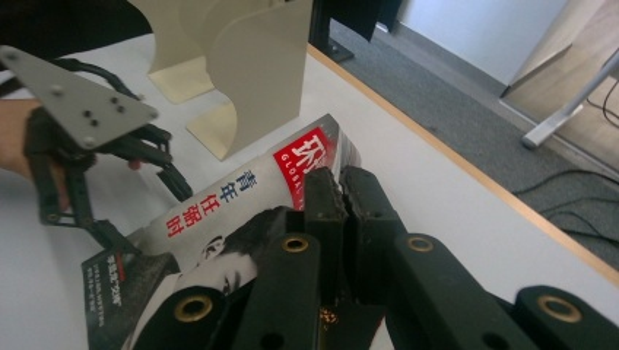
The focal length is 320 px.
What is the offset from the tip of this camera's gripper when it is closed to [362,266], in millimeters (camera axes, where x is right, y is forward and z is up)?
(5, -33, -16)

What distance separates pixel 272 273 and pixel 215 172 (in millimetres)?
342

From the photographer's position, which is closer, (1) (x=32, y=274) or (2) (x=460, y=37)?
(1) (x=32, y=274)

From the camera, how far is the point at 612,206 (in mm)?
1269

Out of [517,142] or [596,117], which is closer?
[517,142]

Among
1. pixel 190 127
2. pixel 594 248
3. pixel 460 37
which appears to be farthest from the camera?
pixel 460 37

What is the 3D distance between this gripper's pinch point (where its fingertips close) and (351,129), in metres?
0.352

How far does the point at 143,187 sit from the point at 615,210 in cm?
167.4

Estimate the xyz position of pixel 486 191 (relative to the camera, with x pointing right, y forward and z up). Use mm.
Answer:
(229, 407, -22)

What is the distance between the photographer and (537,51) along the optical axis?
1.492m

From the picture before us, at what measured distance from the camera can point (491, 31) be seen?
1.497 meters

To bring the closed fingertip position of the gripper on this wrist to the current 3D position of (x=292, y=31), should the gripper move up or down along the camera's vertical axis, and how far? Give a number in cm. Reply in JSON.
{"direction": "up", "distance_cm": 16.3}

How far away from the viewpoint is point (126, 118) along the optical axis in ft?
0.759

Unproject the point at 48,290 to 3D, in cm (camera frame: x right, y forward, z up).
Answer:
(-23.6, 28.6, -10.6)

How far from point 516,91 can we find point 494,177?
68.0 cm

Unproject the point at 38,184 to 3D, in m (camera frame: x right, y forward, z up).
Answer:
(-0.200, 0.233, -0.007)

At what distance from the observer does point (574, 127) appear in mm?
1552

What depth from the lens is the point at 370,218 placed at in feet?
0.255

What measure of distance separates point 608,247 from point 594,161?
0.468m

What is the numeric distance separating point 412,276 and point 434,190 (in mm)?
366

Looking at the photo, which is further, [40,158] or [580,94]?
[580,94]

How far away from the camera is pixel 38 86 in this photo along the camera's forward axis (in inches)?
7.65

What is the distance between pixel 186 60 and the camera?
516mm

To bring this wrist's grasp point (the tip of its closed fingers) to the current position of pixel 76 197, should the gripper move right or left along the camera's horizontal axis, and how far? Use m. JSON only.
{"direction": "left", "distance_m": 0.193}

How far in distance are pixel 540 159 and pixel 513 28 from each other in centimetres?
60.8

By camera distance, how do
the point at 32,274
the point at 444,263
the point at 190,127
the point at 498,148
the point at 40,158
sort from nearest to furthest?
1. the point at 444,263
2. the point at 40,158
3. the point at 32,274
4. the point at 190,127
5. the point at 498,148

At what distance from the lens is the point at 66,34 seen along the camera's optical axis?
1002mm
